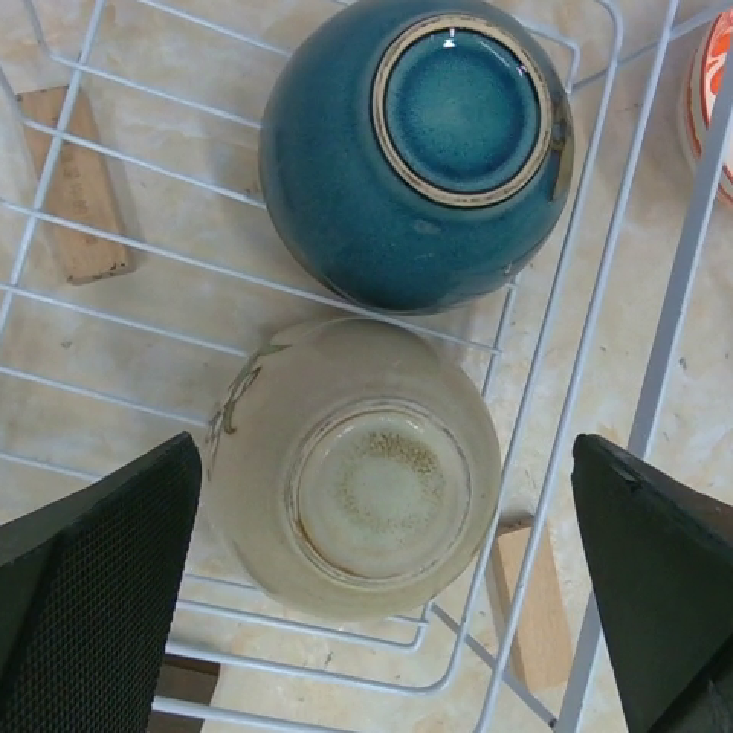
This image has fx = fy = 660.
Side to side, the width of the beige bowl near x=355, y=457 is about 99 mm.
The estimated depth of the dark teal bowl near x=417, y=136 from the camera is 206 mm.
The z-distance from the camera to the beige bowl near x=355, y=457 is 206 mm.
